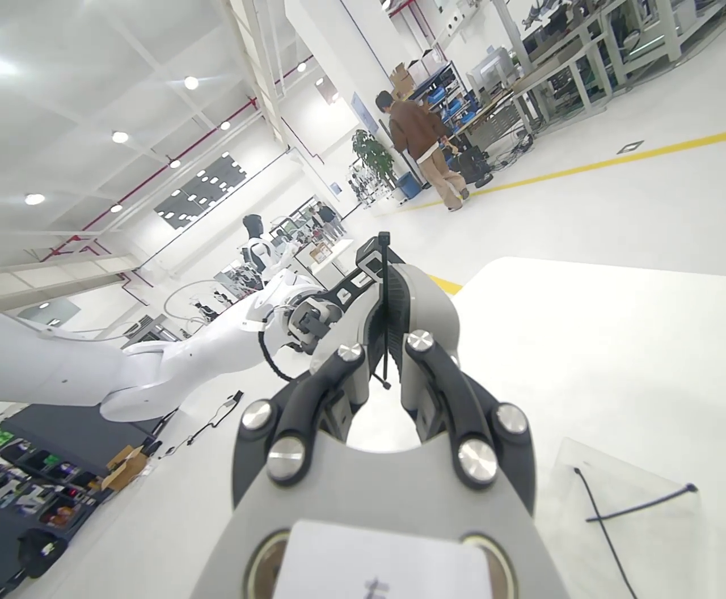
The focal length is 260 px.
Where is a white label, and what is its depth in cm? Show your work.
Location: (329, 560)
Edge pixels: (283, 559), (485, 559)
Apparent span = 485 - 283 = 202 px
Actual span ≈ 3.5 cm
Depth = focal length · actual span / apparent span = 260 · 3.5 / 202 = 4.5 cm
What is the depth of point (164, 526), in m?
2.02
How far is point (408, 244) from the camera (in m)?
3.44
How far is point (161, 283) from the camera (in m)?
5.68
